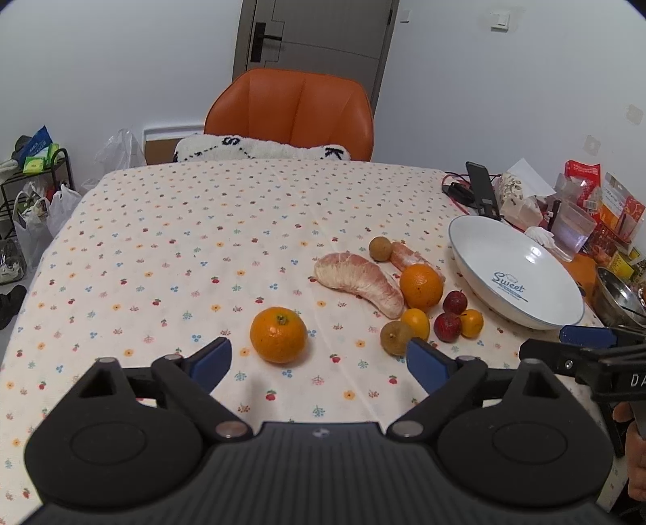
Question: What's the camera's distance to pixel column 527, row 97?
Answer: 750 mm

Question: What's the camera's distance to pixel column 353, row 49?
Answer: 1401 mm

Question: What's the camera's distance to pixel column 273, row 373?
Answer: 197 mm

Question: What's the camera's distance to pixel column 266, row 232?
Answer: 328 mm

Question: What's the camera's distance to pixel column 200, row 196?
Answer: 371 mm

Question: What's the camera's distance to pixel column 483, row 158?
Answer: 1023 mm

